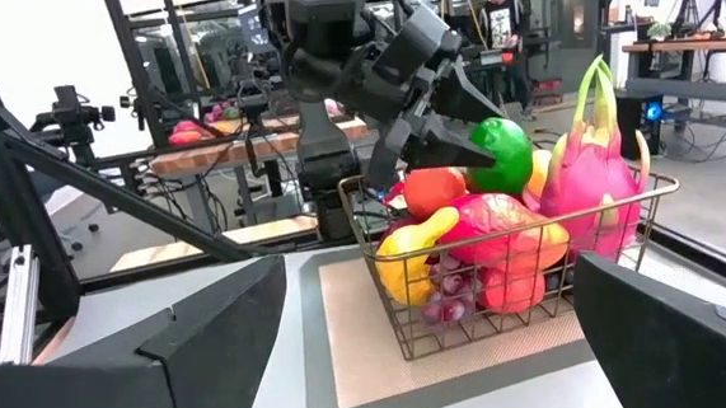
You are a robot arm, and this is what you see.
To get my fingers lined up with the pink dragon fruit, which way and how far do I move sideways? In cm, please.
15 to the right
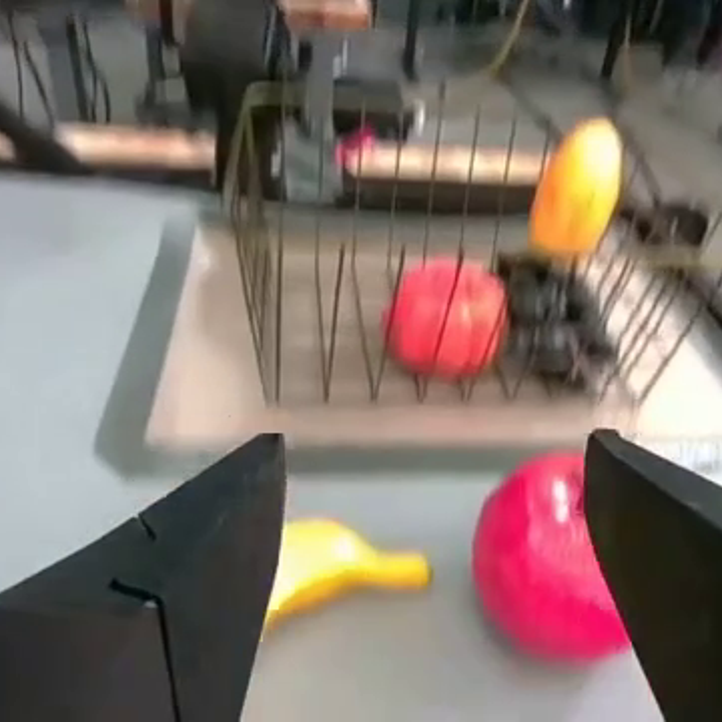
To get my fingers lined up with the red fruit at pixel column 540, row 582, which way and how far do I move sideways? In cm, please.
5 to the right
